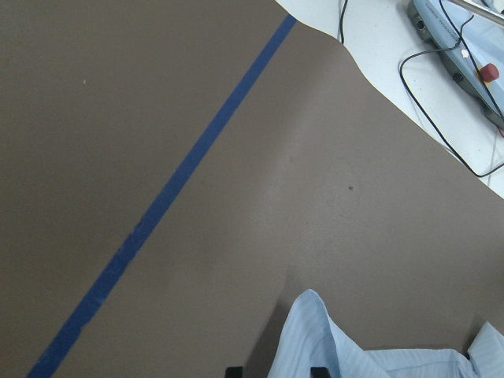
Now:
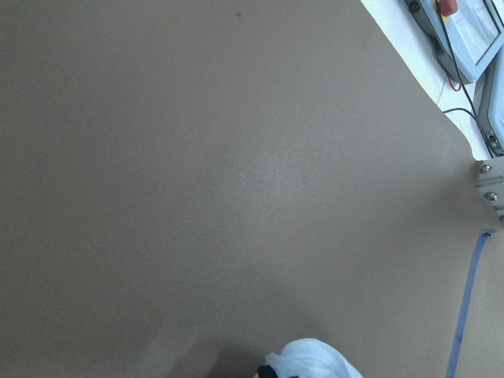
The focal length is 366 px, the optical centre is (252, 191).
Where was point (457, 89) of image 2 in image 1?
out of view
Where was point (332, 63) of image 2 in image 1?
[416, 194]
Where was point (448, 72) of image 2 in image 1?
[498, 125]
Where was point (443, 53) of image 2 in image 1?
[491, 112]
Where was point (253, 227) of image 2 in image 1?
[388, 343]
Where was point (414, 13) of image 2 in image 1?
[458, 82]
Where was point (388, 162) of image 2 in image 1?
[470, 260]
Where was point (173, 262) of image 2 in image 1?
out of view
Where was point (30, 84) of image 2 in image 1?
[254, 287]
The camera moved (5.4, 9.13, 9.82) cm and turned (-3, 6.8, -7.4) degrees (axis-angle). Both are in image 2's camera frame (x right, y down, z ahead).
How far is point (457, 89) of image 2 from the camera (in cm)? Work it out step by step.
Match in image 1: out of view, so can't triangulate
Depth: about 59.9 cm
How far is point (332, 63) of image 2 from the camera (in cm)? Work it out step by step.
Match in image 1: (416, 194)
Lens distortion: small
Without the rotation = (416, 194) rotated by (3, -6.8, 7.4) degrees = (366, 193)
Parallax in y = 193 - 63 = 130 px
Pixels from centre = 193 - 191 = 2 px
Depth = (focal length * move down - pixels from centre * move ahead) / parallax = (366 * 9.13 - 2 * 9.82) / 130 = (3341.58 - 19.64) / 130 = 3321.94 / 130 = 25.6 cm
